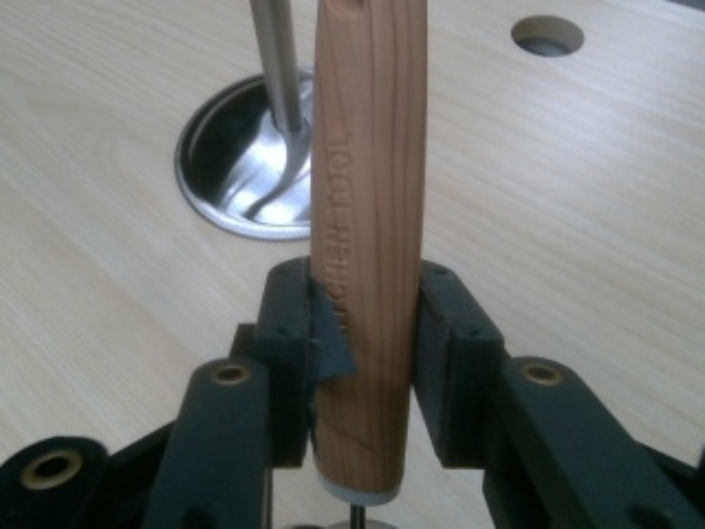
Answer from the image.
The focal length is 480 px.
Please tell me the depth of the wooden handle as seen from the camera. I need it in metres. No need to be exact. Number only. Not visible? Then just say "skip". 0.08
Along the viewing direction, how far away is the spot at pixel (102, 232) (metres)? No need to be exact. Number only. 0.27
